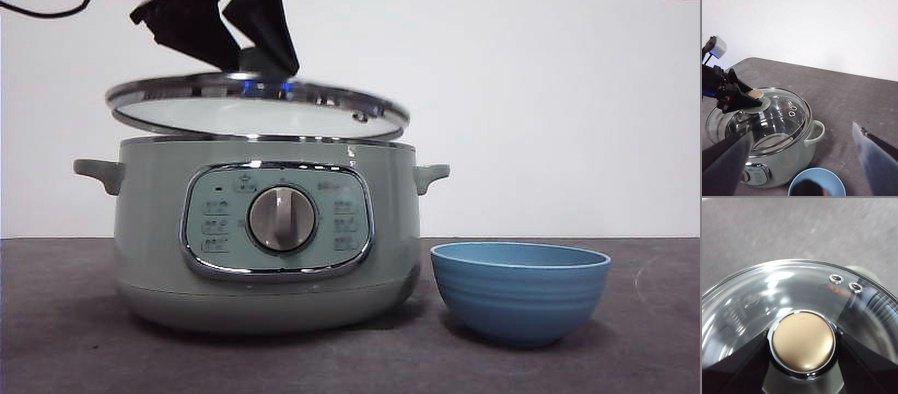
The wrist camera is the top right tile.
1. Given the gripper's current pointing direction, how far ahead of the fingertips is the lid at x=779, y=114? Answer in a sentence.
Along where the gripper points, the separation between its tips and the lid at x=779, y=114 is 14.9 inches.
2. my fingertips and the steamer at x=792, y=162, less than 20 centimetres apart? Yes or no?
No.
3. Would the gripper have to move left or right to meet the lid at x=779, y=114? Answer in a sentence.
The side of the gripper that the lid at x=779, y=114 is on is the left.
